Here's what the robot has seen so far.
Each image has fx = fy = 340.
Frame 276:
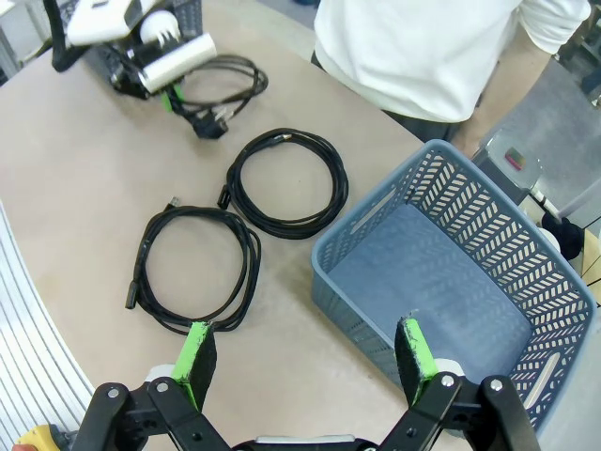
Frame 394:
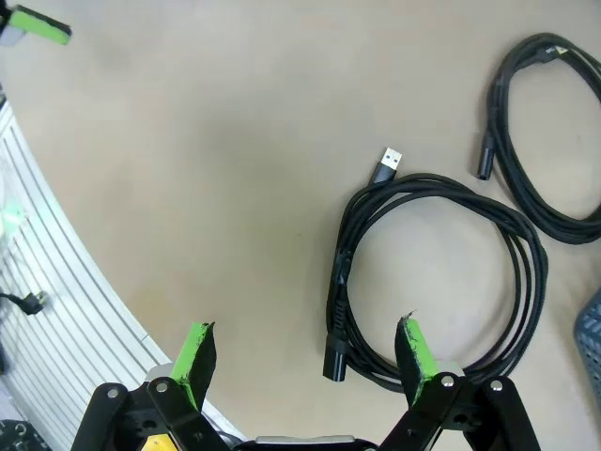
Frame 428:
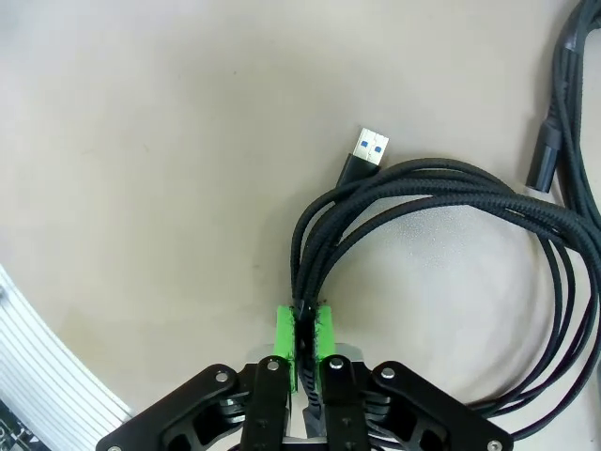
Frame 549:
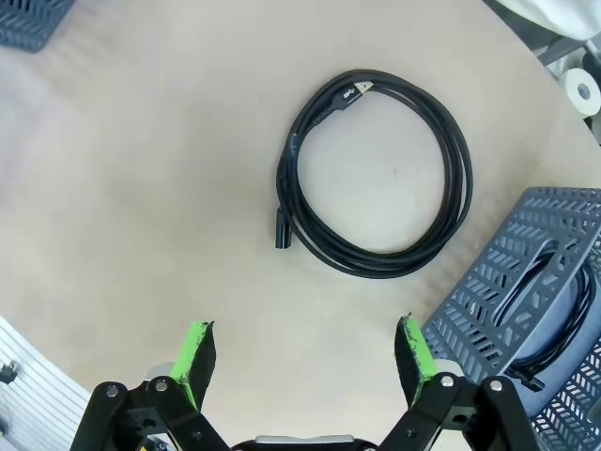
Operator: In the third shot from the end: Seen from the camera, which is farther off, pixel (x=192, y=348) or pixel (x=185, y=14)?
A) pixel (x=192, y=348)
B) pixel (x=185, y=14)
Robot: B)
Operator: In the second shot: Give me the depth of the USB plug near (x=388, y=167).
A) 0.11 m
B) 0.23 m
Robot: B)
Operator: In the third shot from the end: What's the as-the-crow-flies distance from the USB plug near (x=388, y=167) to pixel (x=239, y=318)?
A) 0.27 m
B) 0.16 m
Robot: B)
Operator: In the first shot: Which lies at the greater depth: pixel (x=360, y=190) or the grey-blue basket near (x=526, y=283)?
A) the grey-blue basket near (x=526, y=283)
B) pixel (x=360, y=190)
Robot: B)
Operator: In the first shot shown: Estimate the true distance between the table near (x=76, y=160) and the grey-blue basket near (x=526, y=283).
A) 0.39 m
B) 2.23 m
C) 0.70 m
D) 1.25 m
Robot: C)
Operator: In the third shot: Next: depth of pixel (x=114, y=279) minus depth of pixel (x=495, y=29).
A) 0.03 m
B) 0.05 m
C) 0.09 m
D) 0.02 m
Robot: B)
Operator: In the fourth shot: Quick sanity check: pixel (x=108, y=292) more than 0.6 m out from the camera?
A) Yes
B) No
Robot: B)
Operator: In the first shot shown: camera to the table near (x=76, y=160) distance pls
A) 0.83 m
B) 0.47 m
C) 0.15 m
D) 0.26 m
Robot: B)
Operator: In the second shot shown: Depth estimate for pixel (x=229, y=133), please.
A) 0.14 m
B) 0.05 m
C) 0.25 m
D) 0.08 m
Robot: C)
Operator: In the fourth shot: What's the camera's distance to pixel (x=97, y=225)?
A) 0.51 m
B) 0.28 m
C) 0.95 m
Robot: B)
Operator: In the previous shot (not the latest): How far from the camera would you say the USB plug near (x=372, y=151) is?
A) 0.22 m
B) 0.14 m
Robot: B)
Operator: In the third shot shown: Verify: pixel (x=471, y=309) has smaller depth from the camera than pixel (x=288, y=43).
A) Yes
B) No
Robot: B)
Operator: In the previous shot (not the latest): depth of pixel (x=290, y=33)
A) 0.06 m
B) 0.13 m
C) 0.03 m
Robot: B)
